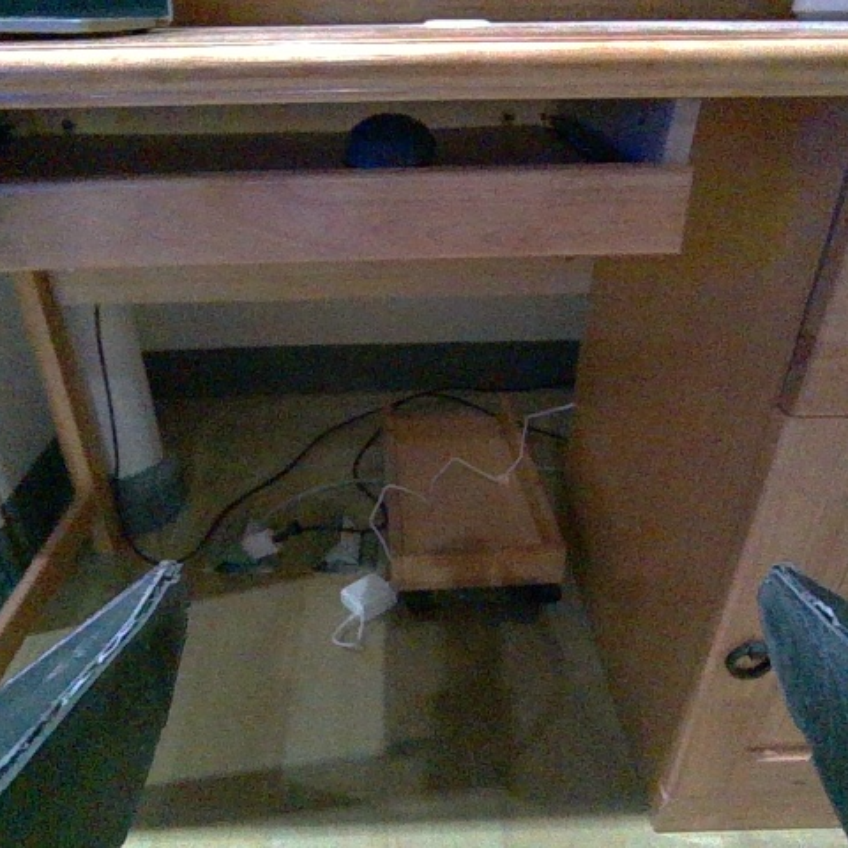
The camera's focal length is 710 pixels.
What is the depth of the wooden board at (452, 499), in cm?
115.8
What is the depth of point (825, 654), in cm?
8.7
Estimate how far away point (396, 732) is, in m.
0.884
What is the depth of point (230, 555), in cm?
118.5
